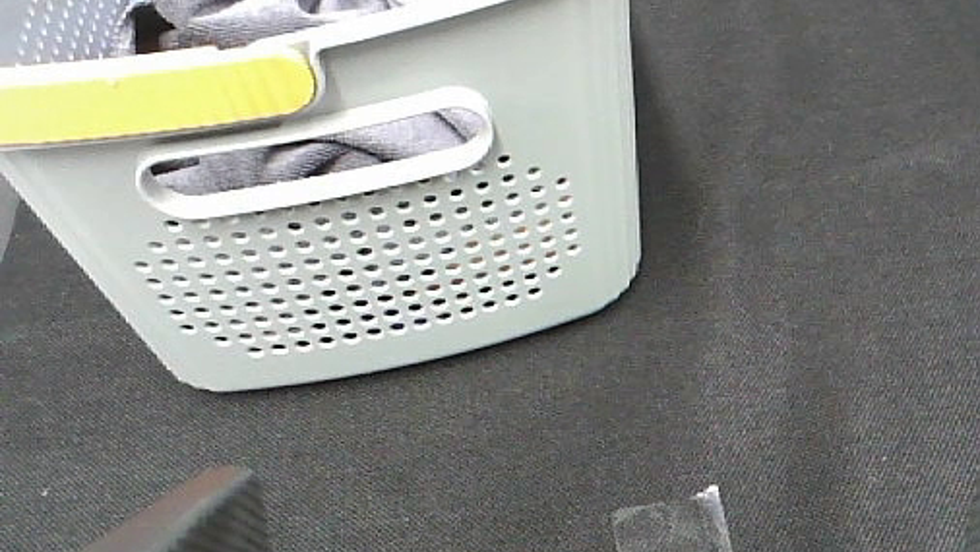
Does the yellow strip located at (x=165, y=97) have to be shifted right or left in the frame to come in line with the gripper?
right
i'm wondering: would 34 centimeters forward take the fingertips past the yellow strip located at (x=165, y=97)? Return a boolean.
true
